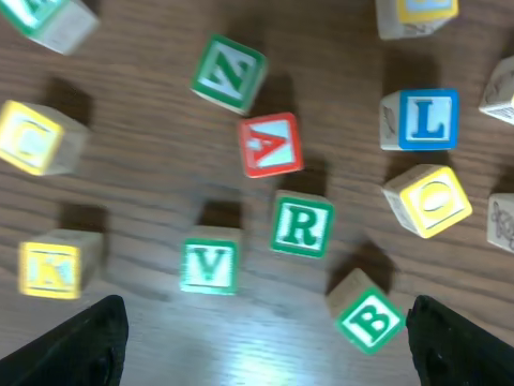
[request] In the direction the gripper is pointing, how far off is the light-wood cube located at [61, 255]?
[reply] 3 inches
[request] Left or right of the claw is the light-wood cube located at [61, 255]?
[reply] Left
[request] How far is the yellow-faced cube located at [425, 194] displaced sideways from the gripper fingers?
[reply] Right by 3 inches
[request] The yellow-faced cube located at [425, 194]: still ahead of the fingertips after they advance 2 inches in the direction they face? Yes or no?
[reply] Yes
